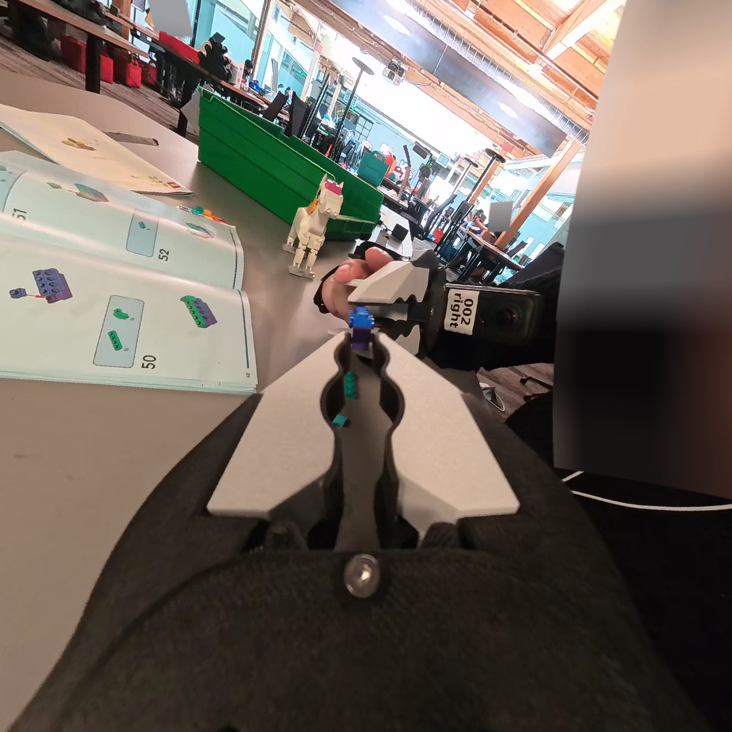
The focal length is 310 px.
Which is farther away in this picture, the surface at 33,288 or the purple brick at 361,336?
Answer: surface at 33,288
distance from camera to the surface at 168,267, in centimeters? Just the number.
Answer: 25.1
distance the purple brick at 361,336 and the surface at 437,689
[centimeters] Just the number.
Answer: 11.4
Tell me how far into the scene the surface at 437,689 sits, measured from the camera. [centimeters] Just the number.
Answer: 3.9
